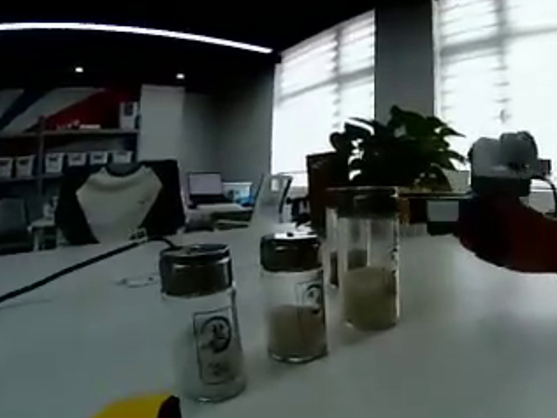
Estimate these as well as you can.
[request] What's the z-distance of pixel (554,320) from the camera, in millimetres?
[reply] 255 mm
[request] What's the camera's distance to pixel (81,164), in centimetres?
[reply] 435.2 cm
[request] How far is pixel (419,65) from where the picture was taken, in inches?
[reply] 104.7 in
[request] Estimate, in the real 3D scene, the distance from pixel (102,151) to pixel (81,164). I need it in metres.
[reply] 0.340 m
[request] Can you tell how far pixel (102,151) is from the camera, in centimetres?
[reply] 454.4 cm
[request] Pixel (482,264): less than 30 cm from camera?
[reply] no
